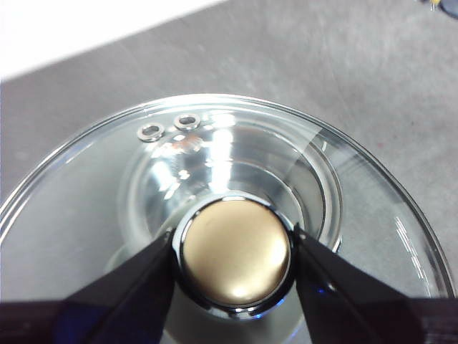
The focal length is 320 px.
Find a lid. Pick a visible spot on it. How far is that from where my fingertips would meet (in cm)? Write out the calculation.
Where the fingertips would meet: pixel (234, 238), depth ≈ 13.3 cm
Lid: pixel (86, 178), depth ≈ 19.4 cm
Ahead = object depth - fingertip depth = 19.4 - 13.3 = 6.1 cm
Right of the fingertips ≈ -8.7 cm
Down from the fingertips ≈ -2.3 cm
Straight-line distance = √(ahead² + right² + down²) = √(6.1² + (-8.7)² + (-2.3)²) = 10.9 cm
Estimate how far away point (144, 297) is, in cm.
9.2
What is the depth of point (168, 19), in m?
0.776
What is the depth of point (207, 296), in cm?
10.0
